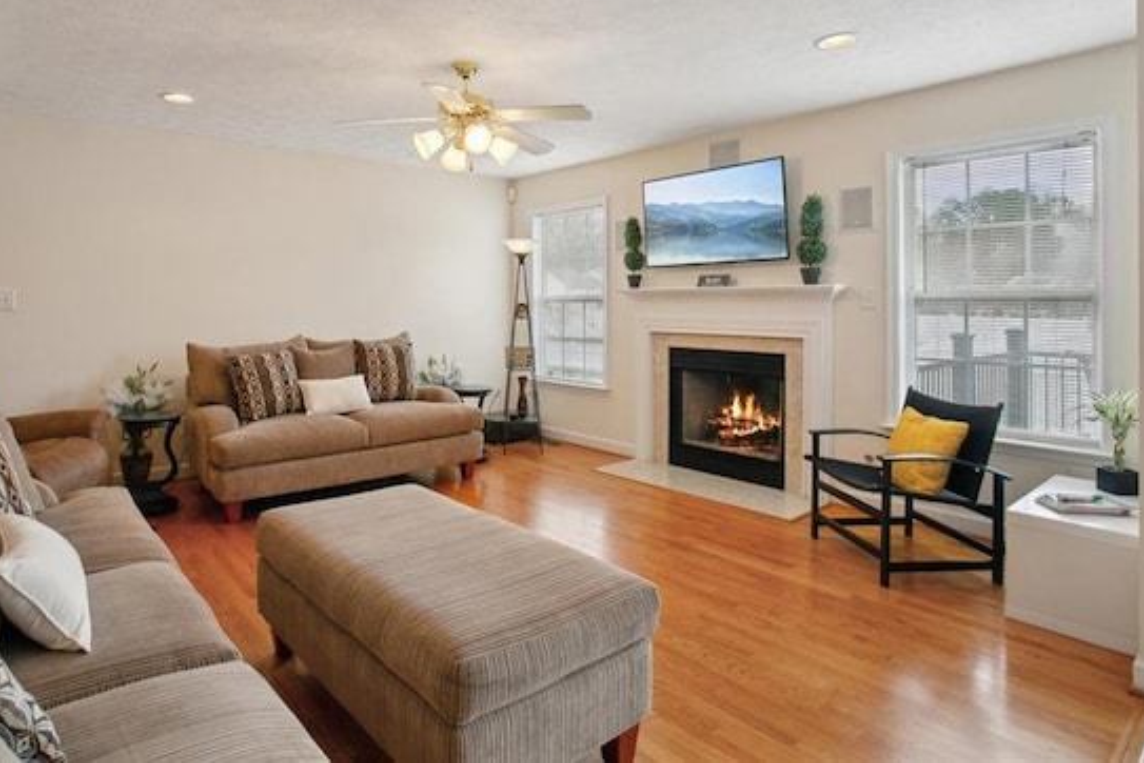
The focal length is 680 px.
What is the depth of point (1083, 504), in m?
2.688
